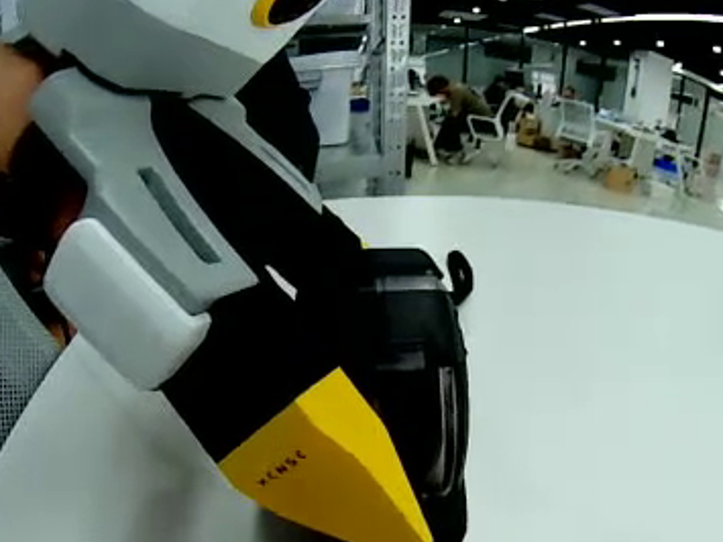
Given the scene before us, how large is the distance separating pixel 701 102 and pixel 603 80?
1.405 metres

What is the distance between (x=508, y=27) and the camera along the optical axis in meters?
5.218

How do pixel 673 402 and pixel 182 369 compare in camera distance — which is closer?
pixel 182 369

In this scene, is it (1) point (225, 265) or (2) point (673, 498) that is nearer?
(1) point (225, 265)

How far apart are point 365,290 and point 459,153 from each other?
14.034ft

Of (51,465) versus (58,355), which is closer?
(51,465)

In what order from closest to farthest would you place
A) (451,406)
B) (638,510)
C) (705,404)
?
(451,406) < (638,510) < (705,404)

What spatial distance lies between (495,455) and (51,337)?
0.995ft

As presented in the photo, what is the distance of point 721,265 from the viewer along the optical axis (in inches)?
14.74

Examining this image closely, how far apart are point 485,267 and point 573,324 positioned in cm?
9.2

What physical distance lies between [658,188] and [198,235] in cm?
508.3

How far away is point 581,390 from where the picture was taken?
0.195 metres

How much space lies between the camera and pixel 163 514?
0.139 metres

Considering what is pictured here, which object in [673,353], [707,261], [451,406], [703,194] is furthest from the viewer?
[703,194]

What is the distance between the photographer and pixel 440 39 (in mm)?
5494

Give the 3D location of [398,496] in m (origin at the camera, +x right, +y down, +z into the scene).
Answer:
(0.007, 0.046, 0.079)

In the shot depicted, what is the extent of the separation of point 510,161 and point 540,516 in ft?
15.448

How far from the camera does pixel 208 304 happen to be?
0.242ft

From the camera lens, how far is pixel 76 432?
18.1cm

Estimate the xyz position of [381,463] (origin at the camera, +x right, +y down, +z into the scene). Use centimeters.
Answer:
(0.4, 3.8, 8.0)

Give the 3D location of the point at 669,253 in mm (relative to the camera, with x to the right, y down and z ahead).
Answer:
(326, -39, 384)

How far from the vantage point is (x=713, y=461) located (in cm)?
14.1

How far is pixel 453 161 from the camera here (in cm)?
415.8
